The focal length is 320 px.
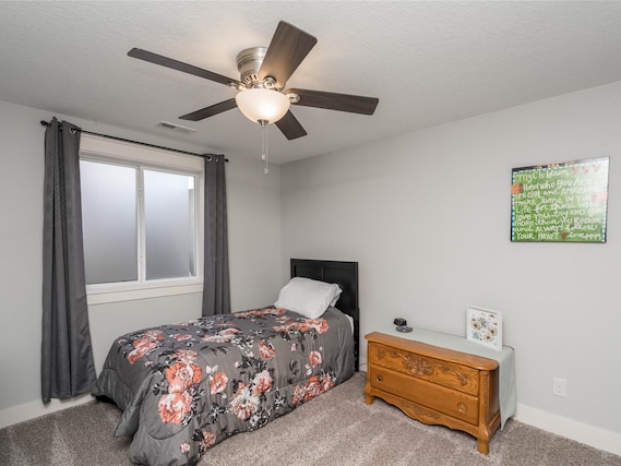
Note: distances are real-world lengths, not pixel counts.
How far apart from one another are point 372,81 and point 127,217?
2.57 metres

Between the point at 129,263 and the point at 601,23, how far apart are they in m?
3.77

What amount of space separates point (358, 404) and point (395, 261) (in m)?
1.29

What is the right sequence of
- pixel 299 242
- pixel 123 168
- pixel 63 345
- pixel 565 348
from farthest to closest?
pixel 299 242
pixel 123 168
pixel 63 345
pixel 565 348

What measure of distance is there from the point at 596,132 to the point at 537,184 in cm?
45

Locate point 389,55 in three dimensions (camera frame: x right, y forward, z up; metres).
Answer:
(0.43, 1.74, 0.97)

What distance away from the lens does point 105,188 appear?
3.06 m

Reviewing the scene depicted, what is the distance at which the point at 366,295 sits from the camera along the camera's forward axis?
3325 mm

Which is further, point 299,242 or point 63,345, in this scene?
point 299,242

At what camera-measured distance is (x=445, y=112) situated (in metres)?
2.50

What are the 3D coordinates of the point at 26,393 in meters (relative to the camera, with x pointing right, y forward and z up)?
(-2.13, 2.52, -1.21)

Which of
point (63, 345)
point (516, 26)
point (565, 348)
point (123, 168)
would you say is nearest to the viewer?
point (516, 26)

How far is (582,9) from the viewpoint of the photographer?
1352mm

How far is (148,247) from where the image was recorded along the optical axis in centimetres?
331

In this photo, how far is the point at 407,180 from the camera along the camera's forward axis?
2.98 meters

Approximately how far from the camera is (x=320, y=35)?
157cm

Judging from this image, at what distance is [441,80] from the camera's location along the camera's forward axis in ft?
6.56

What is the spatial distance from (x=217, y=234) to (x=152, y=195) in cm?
74

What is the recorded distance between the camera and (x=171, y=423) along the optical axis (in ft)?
6.28

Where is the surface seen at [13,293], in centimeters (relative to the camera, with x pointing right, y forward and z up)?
(-219, 248, -44)

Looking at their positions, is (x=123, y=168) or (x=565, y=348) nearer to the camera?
(x=565, y=348)

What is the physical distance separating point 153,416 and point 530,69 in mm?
3017
